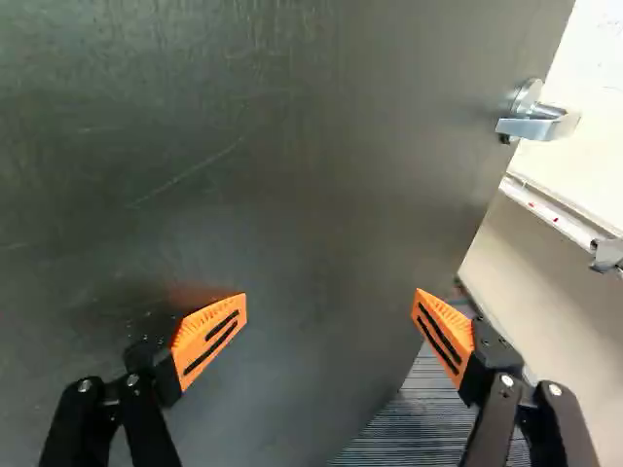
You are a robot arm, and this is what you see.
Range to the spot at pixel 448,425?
Depth: 84.3 cm.
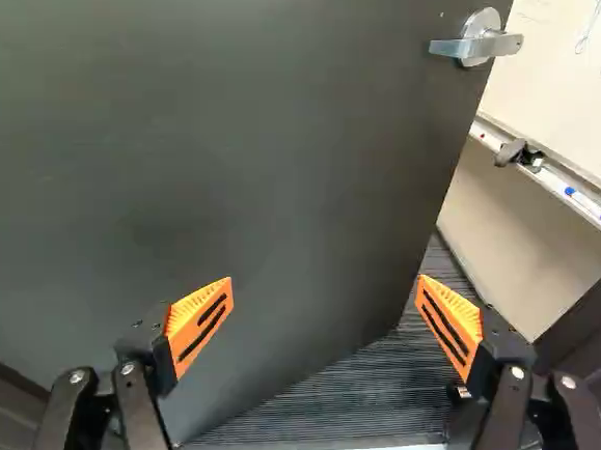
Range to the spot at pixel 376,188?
Depth: 49.9 cm.
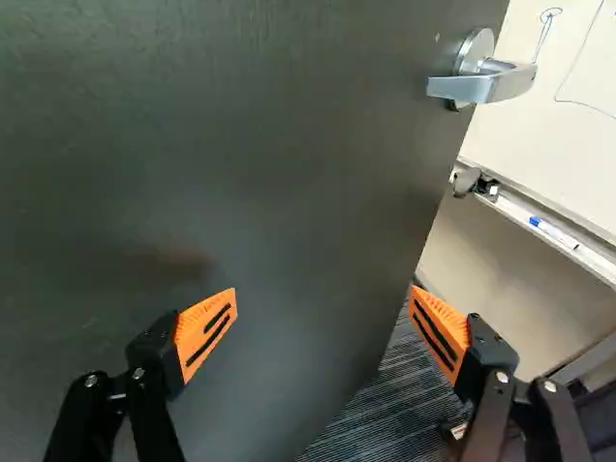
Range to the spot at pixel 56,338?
Depth: 13.2 cm.
